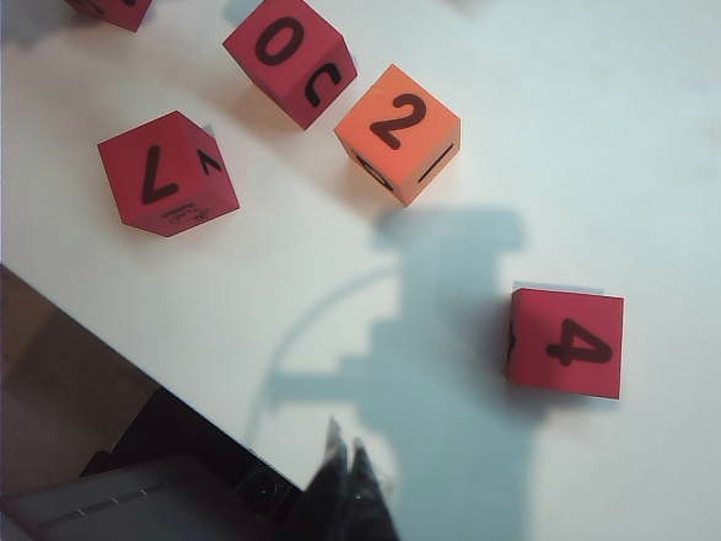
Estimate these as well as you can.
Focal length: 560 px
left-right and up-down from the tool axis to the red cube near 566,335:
Right: 9 cm, down: 10 cm
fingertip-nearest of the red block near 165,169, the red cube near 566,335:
The red cube
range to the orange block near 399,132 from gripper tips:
23 cm
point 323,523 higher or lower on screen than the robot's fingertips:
Lower
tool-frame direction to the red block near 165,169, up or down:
Down
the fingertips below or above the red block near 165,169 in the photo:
Below
